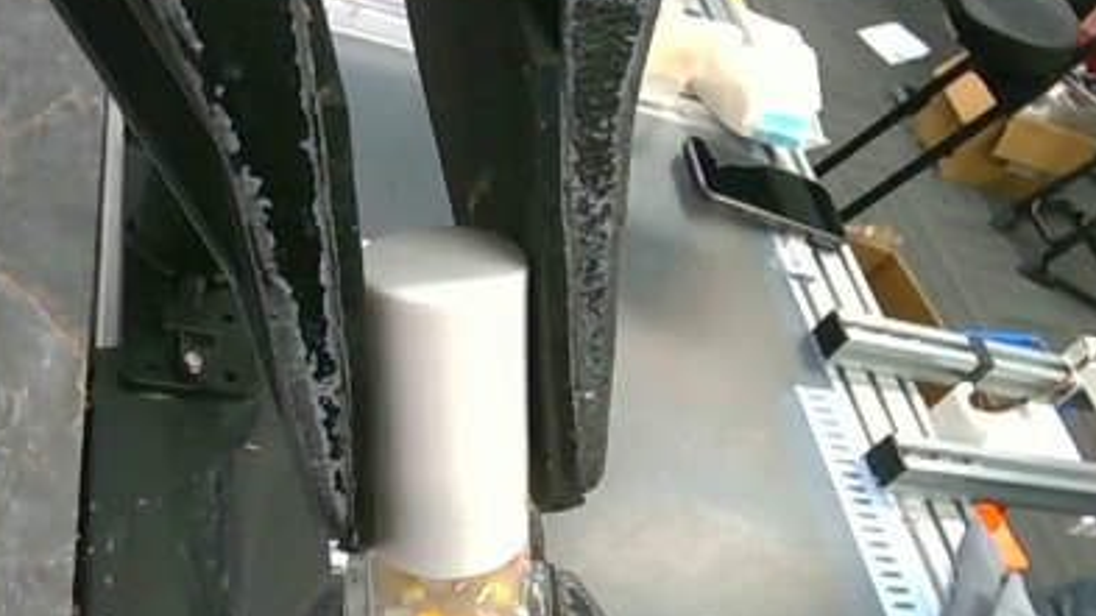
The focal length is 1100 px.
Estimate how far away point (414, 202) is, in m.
0.716
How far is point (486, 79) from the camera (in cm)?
10.6
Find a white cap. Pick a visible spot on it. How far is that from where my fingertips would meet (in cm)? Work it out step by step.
Where the fingertips would meet: at (455, 588), depth ≈ 14.9 cm
White cap: at (442, 288), depth ≈ 9.3 cm
Forward = object depth - fingertip depth = 9.3 - 14.9 = -5.6 cm
Right of the fingertips ≈ -0.1 cm
Down from the fingertips ≈ -3.2 cm
Total distance = sqrt(forward^2 + right^2 + down^2) = sqrt((-5.6)^2 + (-0.1)^2 + (-3.2)^2) = 6.5 cm
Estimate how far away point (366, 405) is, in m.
0.100
